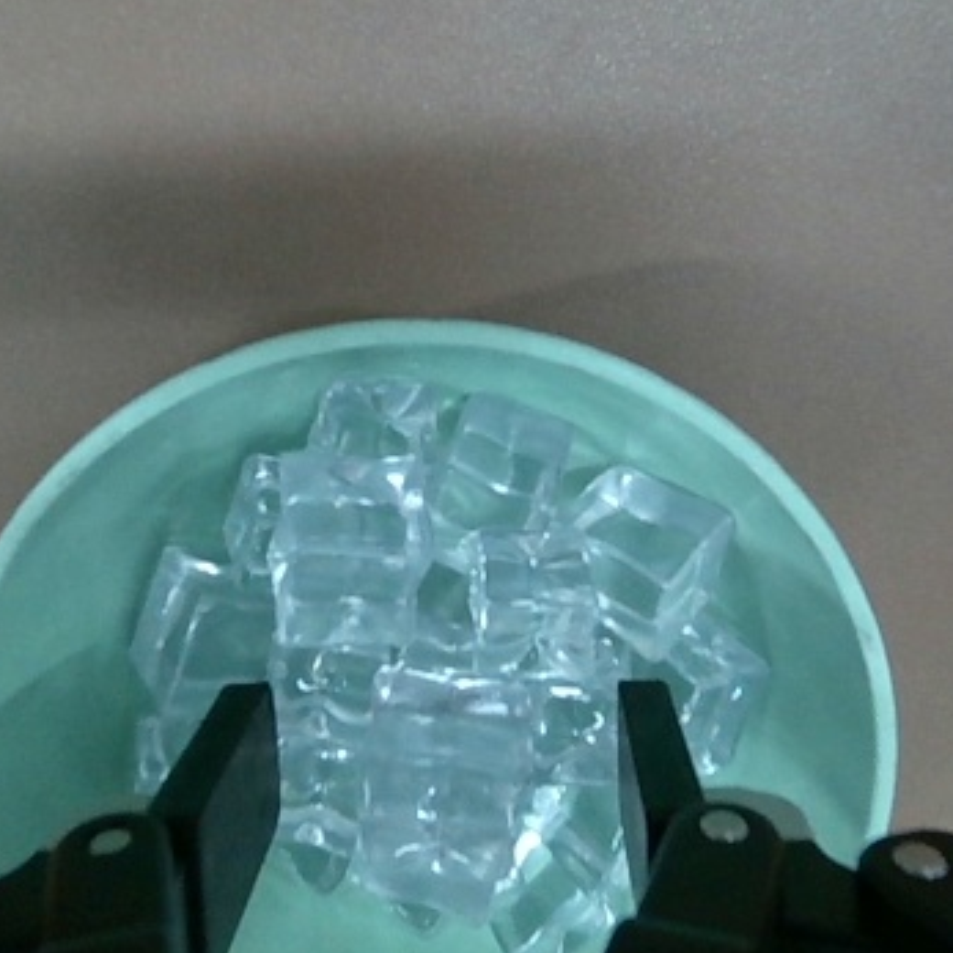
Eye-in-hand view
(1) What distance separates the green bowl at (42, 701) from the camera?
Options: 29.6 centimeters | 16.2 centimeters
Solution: 16.2 centimeters
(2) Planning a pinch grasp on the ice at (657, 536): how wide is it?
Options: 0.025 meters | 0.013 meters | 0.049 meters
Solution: 0.025 meters
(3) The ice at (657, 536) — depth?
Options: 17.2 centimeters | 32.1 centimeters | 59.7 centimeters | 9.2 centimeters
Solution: 17.2 centimeters
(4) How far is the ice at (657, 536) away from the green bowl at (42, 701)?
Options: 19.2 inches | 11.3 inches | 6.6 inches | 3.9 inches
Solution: 3.9 inches
